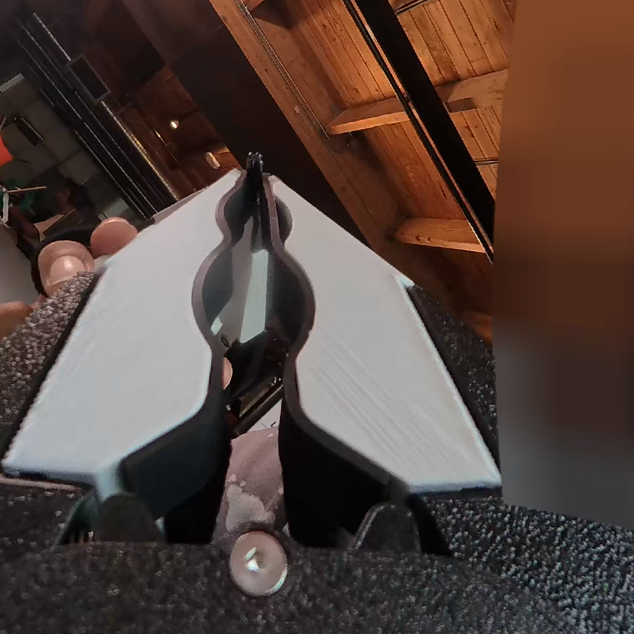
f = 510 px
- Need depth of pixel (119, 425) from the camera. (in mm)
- 70 mm
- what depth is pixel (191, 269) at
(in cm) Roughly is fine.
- 10 cm
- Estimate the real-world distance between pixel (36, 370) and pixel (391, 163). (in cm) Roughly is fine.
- 471 cm
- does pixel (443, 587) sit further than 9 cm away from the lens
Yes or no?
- no
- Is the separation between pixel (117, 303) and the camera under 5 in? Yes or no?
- yes
